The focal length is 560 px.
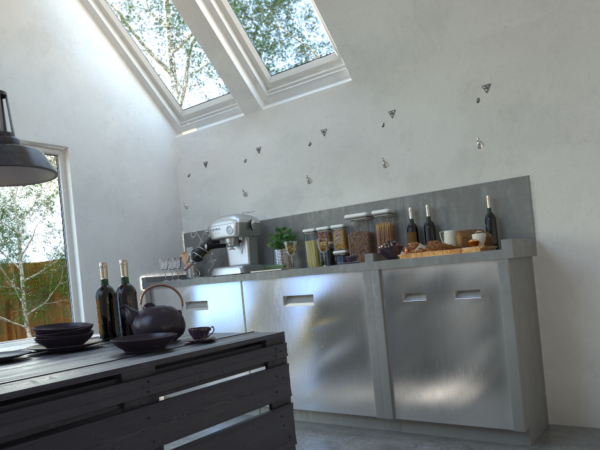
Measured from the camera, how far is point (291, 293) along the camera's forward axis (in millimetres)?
3785

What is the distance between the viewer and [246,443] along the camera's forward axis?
1862mm

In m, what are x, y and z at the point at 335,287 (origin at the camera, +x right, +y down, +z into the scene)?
(0.22, 0.40, 3.61)

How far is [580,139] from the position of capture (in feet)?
11.3

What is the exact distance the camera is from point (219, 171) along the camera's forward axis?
15.9 ft

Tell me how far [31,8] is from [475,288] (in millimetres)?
3582

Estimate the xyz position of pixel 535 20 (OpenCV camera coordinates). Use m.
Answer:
(1.35, -1.17, 3.59)

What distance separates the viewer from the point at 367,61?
13.3 feet

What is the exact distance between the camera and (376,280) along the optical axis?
11.3 ft

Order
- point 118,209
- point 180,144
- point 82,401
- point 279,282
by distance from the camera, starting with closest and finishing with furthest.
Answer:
1. point 82,401
2. point 279,282
3. point 118,209
4. point 180,144

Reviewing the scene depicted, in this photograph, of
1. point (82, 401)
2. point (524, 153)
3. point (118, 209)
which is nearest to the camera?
point (82, 401)

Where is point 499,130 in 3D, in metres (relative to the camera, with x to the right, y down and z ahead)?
(1.20, -0.56, 3.67)

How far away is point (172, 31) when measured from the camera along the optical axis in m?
4.54

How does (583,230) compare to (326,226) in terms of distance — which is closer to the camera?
(583,230)

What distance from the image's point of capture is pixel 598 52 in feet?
11.2

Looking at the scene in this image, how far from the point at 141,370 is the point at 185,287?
2810 mm

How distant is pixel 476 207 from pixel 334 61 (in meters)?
1.49

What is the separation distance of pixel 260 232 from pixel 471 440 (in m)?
2.20

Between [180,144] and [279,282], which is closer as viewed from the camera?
[279,282]

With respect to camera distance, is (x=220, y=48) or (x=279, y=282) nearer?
(x=279, y=282)

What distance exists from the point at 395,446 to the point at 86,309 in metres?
2.40

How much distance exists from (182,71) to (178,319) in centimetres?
323

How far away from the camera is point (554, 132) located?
3512mm
